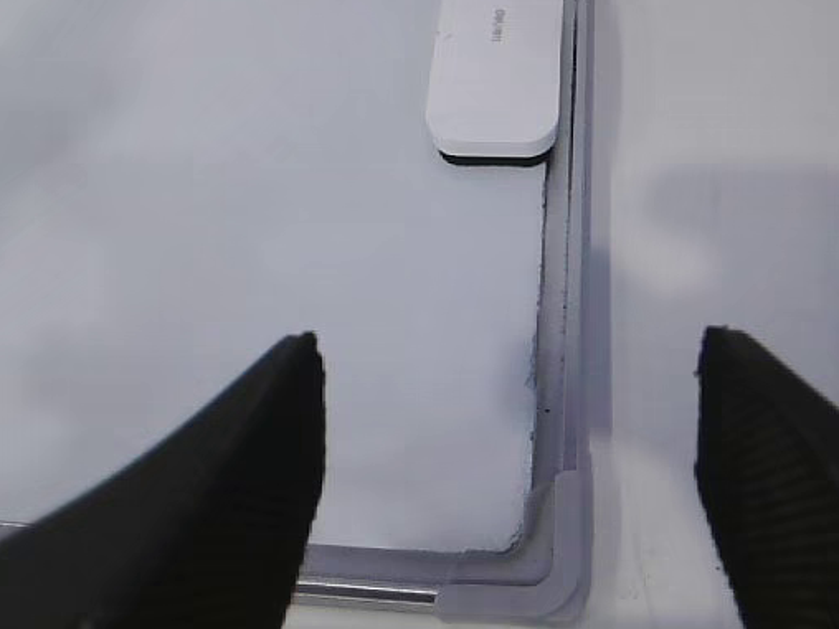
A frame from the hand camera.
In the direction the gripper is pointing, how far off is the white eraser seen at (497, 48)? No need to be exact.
29 centimetres

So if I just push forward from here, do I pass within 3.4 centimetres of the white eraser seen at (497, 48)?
Yes

